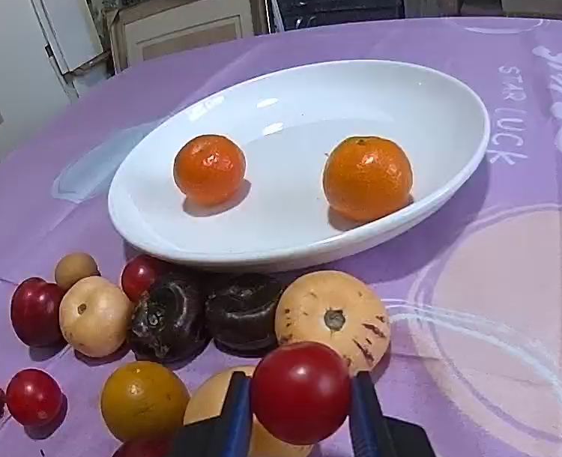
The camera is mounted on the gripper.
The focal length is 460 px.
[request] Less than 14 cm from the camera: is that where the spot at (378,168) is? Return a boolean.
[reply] False
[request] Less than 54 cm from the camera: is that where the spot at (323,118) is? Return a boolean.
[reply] True
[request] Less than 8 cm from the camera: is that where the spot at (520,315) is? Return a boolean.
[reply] False
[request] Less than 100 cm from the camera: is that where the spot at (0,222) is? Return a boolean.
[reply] True
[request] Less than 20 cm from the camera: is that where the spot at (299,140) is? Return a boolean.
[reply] False
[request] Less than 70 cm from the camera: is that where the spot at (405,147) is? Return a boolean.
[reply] True
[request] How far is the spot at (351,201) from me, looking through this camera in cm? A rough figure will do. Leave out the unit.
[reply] 24
